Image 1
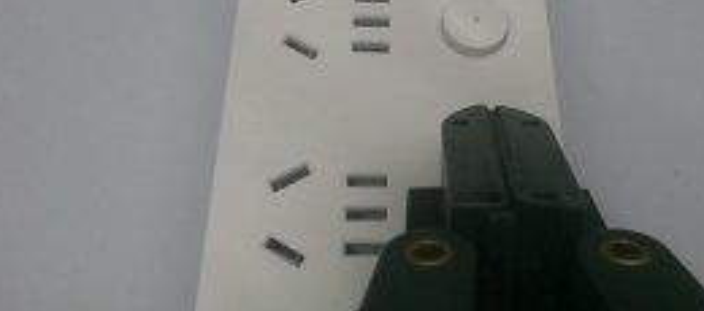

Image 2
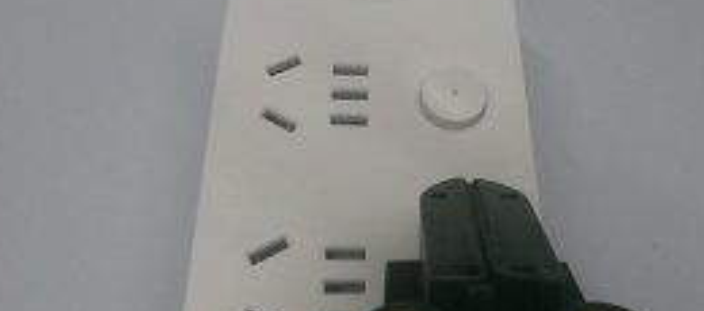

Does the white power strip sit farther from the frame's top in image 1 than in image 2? no
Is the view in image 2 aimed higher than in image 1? yes
